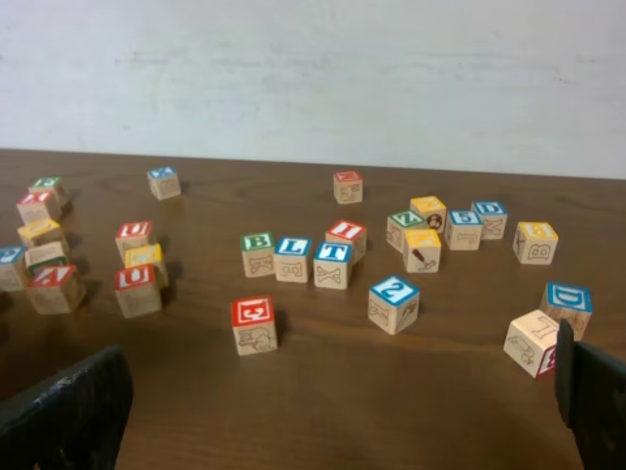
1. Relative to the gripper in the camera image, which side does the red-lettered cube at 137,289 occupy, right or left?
left
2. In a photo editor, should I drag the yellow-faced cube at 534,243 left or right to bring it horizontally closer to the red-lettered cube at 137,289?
left
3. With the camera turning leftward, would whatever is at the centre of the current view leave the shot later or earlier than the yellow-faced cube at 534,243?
later
